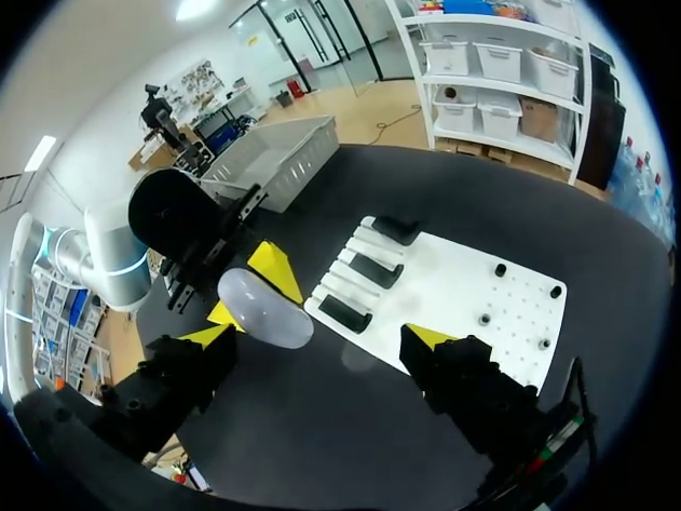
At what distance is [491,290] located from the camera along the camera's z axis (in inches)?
8.10

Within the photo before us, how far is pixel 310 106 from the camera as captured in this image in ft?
9.80

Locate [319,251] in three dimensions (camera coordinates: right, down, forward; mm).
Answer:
(-30, -6, 329)

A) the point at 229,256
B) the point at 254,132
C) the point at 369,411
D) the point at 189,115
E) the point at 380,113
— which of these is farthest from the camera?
the point at 189,115

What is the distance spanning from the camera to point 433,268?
24.6 cm

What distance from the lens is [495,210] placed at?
0.839 feet

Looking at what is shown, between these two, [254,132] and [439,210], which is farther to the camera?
[254,132]

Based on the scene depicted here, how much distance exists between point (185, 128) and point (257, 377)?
337.7 centimetres

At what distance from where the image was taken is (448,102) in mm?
1095

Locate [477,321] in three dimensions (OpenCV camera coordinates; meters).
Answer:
(0.140, 0.068, 0.196)

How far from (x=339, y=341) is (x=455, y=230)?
0.648 ft

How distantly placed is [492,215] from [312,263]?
0.859ft

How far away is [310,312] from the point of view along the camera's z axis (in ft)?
0.90

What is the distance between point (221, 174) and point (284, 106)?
13.118ft

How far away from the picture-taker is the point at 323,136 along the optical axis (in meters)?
0.42

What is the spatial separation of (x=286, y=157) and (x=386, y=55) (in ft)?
11.34

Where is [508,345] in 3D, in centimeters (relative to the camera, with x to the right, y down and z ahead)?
(16.9, 9.0, 16.9)

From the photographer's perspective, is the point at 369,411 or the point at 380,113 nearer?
the point at 369,411

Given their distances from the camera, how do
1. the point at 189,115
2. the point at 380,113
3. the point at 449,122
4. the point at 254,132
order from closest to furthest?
the point at 254,132, the point at 449,122, the point at 380,113, the point at 189,115

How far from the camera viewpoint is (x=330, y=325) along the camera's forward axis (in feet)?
0.84

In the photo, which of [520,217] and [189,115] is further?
[189,115]

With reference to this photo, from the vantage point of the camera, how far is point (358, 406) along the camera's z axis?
0.20 meters

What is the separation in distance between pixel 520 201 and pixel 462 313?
0.19m
